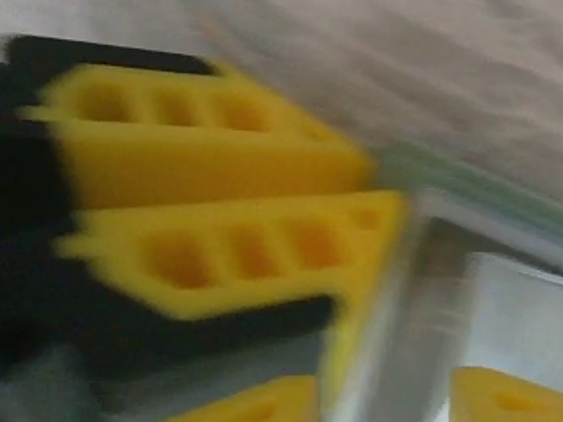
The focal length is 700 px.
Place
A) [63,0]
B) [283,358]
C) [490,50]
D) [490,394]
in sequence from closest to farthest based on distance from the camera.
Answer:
[490,394], [283,358], [490,50], [63,0]

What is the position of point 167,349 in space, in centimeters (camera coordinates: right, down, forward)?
(-1.4, 1.7, 9.1)

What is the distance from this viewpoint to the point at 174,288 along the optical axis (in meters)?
0.10

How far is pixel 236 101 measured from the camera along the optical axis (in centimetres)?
13.5

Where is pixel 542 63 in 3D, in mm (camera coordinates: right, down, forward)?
(48, -27, 123)

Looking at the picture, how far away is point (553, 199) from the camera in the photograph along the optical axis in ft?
0.42

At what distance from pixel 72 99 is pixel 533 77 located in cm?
8.1

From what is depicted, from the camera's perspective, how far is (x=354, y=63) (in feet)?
0.47

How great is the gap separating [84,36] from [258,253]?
0.10m

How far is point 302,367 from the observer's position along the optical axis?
0.11m

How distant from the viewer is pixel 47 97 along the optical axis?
11.3cm

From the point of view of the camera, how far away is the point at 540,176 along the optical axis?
0.418 feet

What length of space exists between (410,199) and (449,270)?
17mm

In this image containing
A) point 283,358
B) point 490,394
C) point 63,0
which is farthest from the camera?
point 63,0

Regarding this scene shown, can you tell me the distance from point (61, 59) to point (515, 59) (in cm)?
8.1

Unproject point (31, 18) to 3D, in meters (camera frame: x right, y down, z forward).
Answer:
(-0.066, -0.051, 0.190)

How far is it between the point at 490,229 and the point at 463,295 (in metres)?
0.01

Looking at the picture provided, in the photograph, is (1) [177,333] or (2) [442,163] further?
(2) [442,163]

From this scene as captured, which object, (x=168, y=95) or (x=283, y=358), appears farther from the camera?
(x=168, y=95)

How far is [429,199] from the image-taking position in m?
0.14

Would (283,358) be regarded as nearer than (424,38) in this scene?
Yes

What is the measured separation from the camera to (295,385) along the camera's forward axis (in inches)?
3.50
